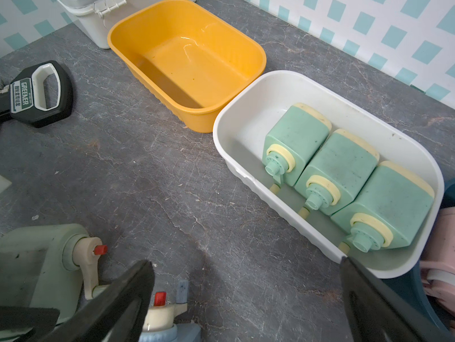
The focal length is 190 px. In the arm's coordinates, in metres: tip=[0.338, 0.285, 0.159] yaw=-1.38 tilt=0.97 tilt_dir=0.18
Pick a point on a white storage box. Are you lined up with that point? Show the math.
White storage box: at (247, 118)
Spot straight below the gripper: (242, 277)
Offset right in the image ~ 0.004 m
Offset up in the image ~ 0.199 m
Image right, in the arm's axes = (cos(yaw), sin(yaw)) = (cos(-1.38), sin(-1.38)) = (0.190, -0.982)
Image up, in the arm's axes = (-sin(yaw), cos(yaw)) = (0.982, 0.190)
Move = offset right * image right + offset up * image up = 0.004 * (0.190, -0.982) + 0.199 * (0.982, 0.190) = (0.196, 0.034) m
Goal = tip + move = (0.338, 0.285) + (0.196, 0.034) = (0.534, 0.319) m
Length of the move = sqrt(0.196**2 + 0.034**2) = 0.199 m
Lined up (within 0.02 m)? 0.199 >= 0.02, so no
